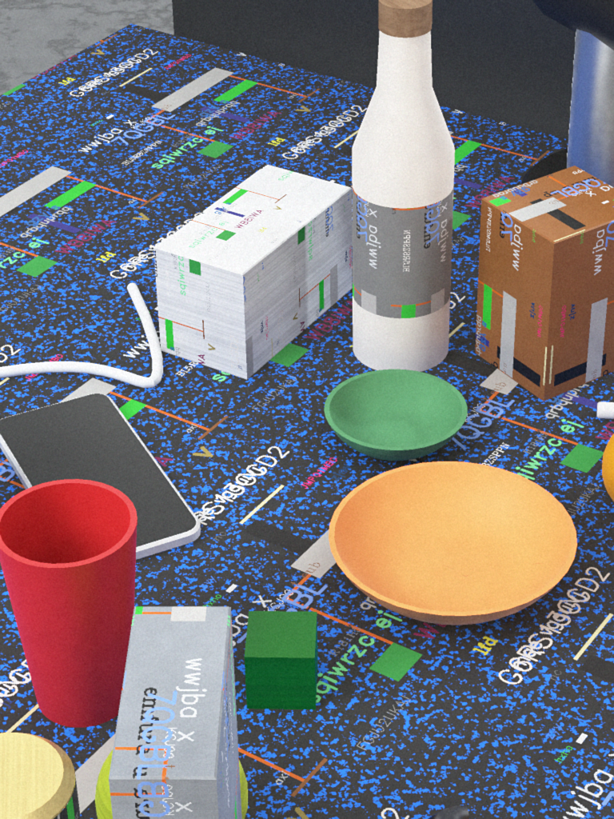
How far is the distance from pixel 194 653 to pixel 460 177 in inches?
29.34

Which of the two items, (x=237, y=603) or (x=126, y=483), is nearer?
(x=237, y=603)

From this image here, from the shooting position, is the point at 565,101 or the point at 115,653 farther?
the point at 565,101

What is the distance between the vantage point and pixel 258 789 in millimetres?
869

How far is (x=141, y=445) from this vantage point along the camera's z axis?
108.2 cm

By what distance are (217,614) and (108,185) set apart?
0.71 m

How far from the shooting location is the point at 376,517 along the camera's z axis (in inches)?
39.79

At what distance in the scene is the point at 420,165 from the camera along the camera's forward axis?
3.528 ft

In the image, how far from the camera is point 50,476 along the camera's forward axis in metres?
1.06

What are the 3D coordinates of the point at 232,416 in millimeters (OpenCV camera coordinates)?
(-45, 4, 1119)

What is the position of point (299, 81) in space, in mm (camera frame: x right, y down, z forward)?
(-6, -262, 1504)

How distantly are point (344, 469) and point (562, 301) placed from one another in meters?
0.16

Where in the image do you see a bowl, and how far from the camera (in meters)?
[452, 541], 1.011 meters

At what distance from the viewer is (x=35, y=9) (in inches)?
152.11

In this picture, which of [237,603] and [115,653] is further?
[237,603]

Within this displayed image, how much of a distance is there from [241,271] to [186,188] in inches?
10.42

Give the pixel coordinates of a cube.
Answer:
(281, 660)

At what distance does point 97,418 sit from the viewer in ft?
3.62

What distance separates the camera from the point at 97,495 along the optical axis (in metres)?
0.89
